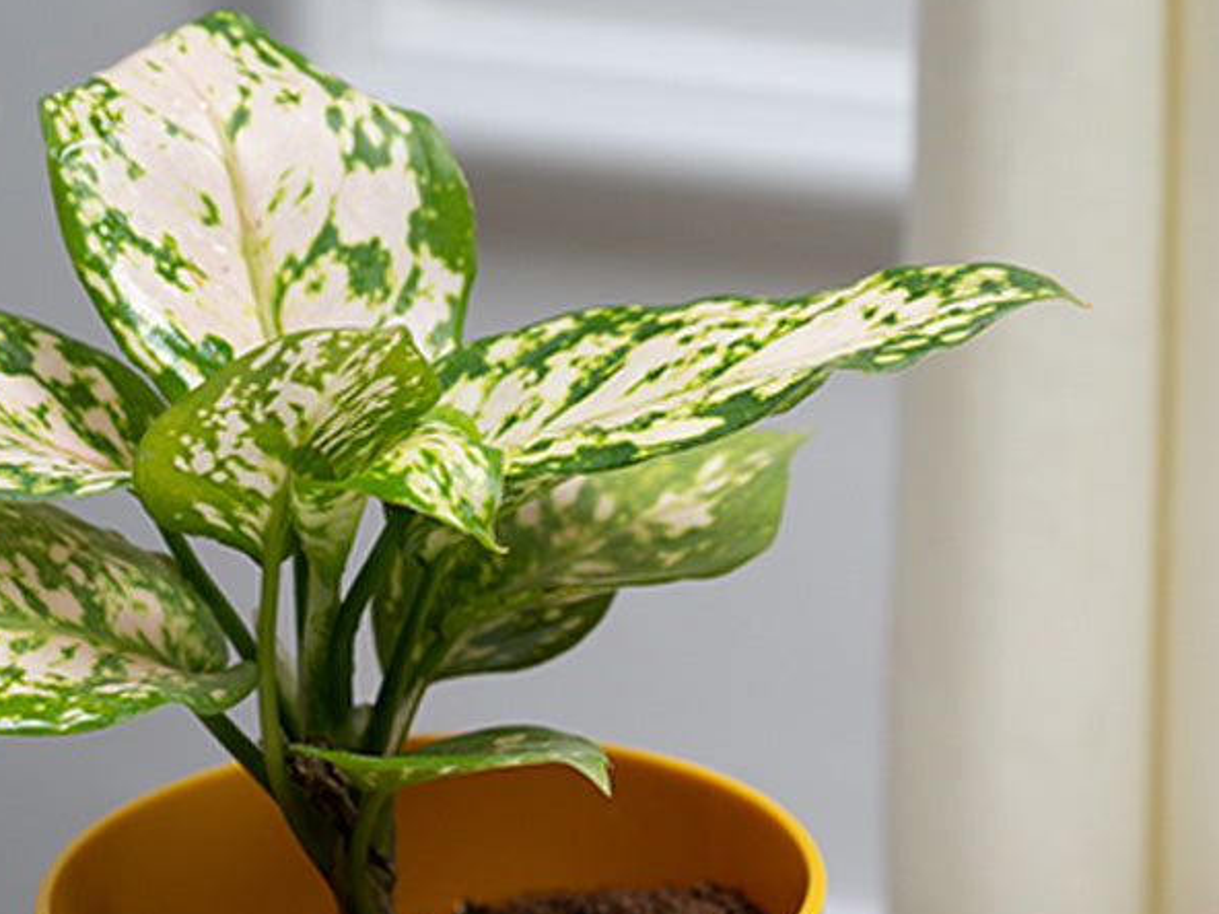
What's the camera's distance to the aglaonema snow white plant at pixel x=272, y=455 in metres? A rough figure will do. Digits only.
Answer: 0.57
Along the viewing direction, how far away is the green and white leaf at pixel x=705, y=365 in metres? A rough figure will do. Digits only.
Answer: 0.57
By how much does the camera's distance to the spot at pixel x=1141, y=180 exceed its distance to the spot at pixel x=81, y=598 in metres? A rough figure will do. Digits only.
Answer: 0.18
Which is nearer in depth, the spot at pixel x=1057, y=445 or the spot at pixel x=167, y=853?
Answer: spot at pixel x=167, y=853
